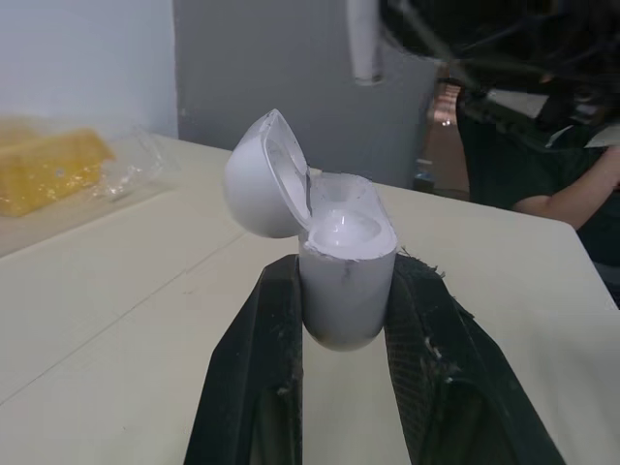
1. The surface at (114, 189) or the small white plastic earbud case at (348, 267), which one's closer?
The small white plastic earbud case at (348, 267) sits closer.
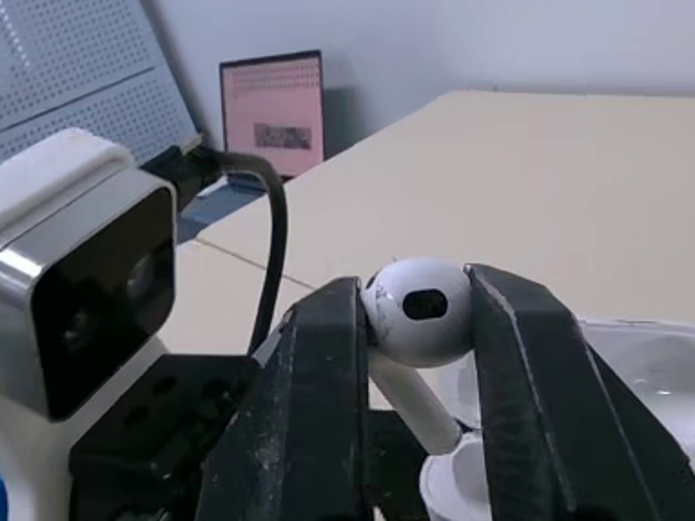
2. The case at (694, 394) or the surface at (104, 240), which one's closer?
The case at (694, 394) sits closer.
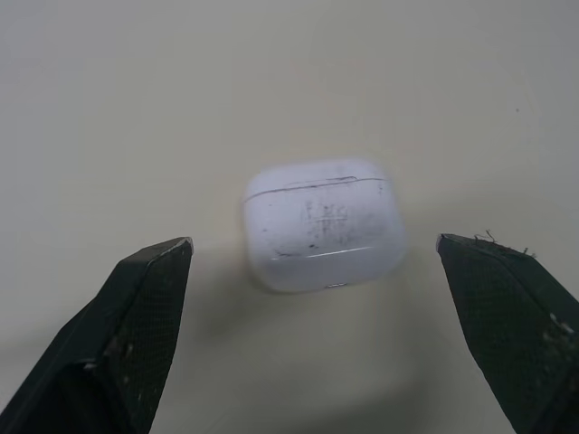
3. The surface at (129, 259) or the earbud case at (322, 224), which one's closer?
The surface at (129, 259) sits closer.
